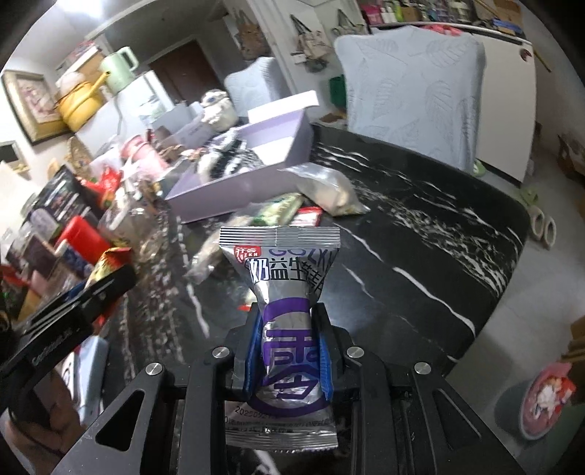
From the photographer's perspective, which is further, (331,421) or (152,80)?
(152,80)

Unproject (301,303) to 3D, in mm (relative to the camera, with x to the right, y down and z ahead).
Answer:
(6, 23, 96)

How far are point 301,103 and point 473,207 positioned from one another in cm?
55.1

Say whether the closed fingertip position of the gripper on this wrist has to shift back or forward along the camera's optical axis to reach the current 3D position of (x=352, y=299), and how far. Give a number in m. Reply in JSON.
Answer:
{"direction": "forward", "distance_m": 0.050}

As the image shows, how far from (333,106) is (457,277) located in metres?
2.382

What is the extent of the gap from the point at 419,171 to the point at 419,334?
20.8cm

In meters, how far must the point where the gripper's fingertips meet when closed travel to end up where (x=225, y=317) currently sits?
0.111

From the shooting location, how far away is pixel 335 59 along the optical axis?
1.632m

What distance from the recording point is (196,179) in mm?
400

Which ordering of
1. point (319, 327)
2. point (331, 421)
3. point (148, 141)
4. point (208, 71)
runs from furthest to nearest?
point (208, 71)
point (148, 141)
point (319, 327)
point (331, 421)

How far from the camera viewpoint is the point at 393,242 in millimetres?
198

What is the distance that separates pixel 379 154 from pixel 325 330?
29.4cm

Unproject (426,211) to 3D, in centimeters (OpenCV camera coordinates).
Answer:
(14.5, -3.9, 20.3)

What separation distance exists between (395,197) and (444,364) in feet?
0.595

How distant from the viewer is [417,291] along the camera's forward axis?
16.0 centimetres

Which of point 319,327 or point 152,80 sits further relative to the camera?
point 152,80

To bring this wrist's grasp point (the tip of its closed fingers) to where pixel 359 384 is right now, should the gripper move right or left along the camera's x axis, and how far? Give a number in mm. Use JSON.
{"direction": "right", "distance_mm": 22}

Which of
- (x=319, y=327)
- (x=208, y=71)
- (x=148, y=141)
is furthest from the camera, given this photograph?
(x=208, y=71)

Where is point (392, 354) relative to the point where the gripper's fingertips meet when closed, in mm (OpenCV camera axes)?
(75, 40, 10)

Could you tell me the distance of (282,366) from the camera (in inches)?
3.12

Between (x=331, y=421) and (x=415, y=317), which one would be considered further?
(x=415, y=317)

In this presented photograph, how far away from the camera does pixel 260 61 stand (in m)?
0.616

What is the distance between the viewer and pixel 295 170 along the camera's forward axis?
0.245m

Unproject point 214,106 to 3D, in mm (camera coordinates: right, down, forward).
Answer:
(-251, -487, 626)

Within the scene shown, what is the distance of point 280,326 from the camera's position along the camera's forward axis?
8.8cm

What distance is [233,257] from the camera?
11.0 cm

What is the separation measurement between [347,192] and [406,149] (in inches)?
6.38
